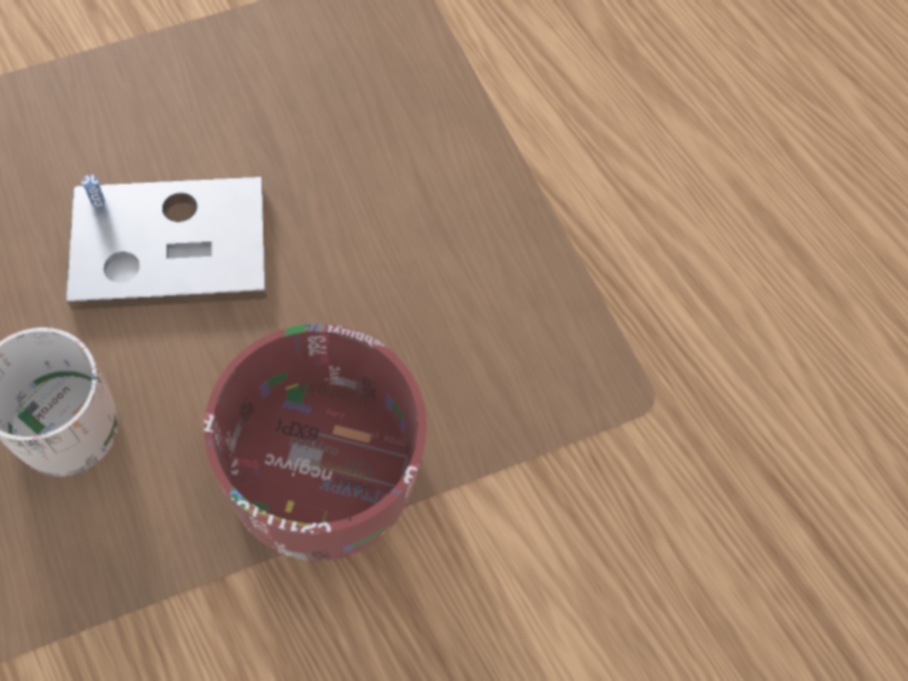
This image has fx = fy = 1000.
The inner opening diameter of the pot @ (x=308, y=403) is 94 mm.
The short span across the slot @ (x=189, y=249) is 10 mm.
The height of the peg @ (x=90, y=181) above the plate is 19 mm.
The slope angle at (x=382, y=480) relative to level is 0 degrees.
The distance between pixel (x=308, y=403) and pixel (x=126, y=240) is 142 mm.
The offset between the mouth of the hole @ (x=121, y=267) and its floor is 6 mm.
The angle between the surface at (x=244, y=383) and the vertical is 2 degrees.
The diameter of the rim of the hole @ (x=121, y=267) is 20 mm.
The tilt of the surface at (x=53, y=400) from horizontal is 0 degrees.
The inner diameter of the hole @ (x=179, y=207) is 21 mm.
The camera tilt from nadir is 26 degrees.
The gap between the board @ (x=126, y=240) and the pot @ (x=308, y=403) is 55 mm.
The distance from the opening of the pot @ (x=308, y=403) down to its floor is 56 mm.
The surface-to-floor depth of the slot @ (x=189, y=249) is 6 mm.
